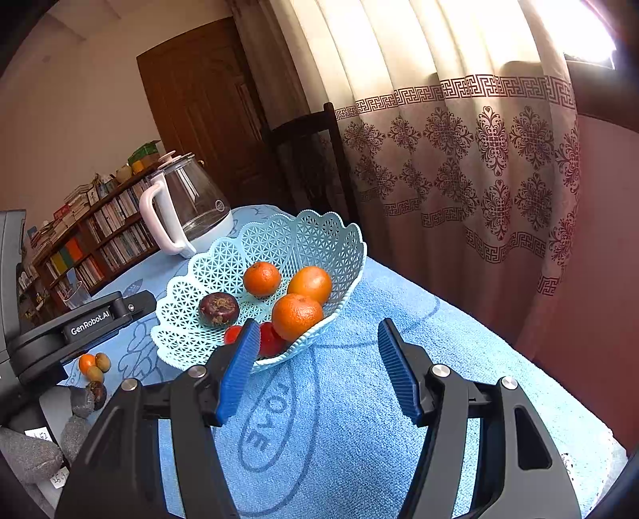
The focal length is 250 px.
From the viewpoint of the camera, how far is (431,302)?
0.189m

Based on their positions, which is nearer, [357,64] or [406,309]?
[406,309]

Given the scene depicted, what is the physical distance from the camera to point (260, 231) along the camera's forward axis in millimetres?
305

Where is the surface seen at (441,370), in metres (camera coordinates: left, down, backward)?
(-0.043, 0.038, -0.071)

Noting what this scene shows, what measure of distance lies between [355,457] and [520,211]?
65.7 cm

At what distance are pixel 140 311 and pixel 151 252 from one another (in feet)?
5.811

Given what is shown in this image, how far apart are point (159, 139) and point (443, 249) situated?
1.936 m

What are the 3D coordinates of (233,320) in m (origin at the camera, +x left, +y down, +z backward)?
(0.083, 0.059, -0.230)

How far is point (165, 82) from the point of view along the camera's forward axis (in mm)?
1207

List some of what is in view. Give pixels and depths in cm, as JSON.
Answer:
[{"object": "dark purple fruit", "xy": [219, 308], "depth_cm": 22.5}, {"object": "pale blue lattice basket", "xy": [308, 228], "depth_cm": 28.4}]

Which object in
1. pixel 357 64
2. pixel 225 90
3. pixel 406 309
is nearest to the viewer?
pixel 406 309

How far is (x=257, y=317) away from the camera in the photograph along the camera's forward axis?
23.8cm

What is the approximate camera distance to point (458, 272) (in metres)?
0.771

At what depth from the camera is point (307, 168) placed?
1129mm

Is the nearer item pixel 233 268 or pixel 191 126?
pixel 233 268

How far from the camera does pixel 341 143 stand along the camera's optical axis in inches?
38.09

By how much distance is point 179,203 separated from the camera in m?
0.406

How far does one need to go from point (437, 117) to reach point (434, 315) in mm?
663
